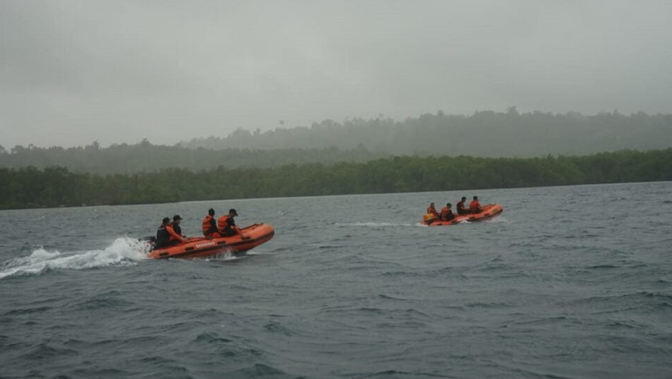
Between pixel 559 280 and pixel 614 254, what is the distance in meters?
4.97

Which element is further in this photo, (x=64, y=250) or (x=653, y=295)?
(x=64, y=250)

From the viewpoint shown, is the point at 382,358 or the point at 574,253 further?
the point at 574,253

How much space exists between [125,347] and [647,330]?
8.00 m

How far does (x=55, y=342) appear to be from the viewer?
10.5 m

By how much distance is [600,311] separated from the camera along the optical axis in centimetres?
1127

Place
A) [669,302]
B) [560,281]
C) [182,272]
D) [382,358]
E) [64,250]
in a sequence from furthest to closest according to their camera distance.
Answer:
[64,250] > [182,272] > [560,281] > [669,302] > [382,358]

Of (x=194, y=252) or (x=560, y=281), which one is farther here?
(x=194, y=252)

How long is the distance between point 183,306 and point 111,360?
4203 millimetres

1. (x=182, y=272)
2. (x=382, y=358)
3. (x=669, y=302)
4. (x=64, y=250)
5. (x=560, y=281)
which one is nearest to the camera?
(x=382, y=358)

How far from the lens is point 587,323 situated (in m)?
10.5

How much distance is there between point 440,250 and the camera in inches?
847

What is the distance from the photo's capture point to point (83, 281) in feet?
57.3

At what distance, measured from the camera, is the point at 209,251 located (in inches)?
859

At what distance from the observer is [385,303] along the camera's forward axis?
501 inches

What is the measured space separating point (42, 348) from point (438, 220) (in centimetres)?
2342

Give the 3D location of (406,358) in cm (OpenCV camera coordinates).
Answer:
(96, 231, 891)

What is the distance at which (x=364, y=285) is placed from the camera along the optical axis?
15.2 meters

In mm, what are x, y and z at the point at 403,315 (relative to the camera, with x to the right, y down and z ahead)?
(1203, 2226, 11558)

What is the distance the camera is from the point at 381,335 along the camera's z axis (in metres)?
10.2

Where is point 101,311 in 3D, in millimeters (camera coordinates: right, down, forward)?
(-4683, 2440, 13108)

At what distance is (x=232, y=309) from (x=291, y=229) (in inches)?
918

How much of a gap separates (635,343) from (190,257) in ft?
50.3
